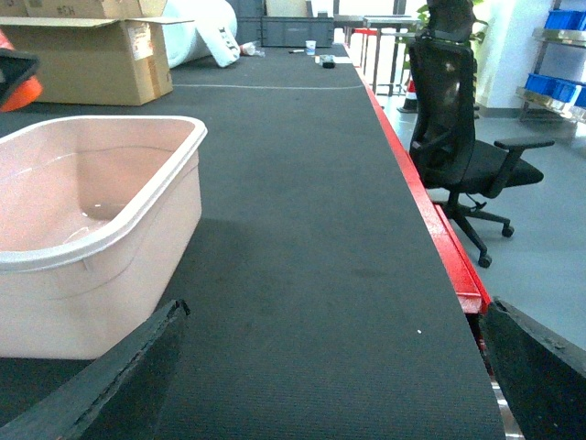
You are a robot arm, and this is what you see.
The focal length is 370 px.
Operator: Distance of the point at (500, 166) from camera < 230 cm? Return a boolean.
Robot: True
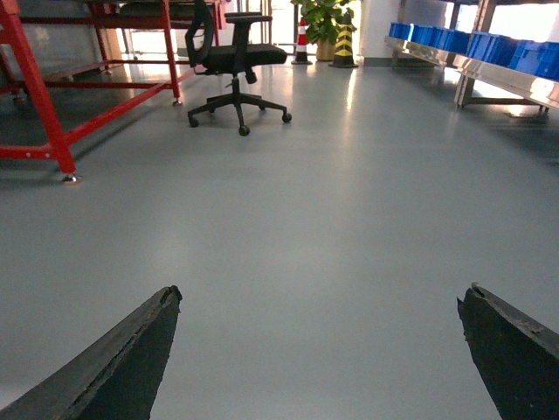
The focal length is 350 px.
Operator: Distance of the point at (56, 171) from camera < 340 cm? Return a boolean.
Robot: True
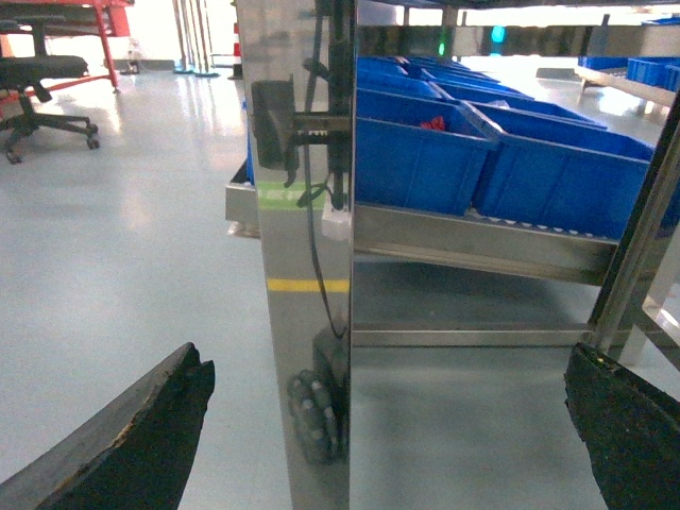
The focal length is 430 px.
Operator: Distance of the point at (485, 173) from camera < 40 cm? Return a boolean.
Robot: False
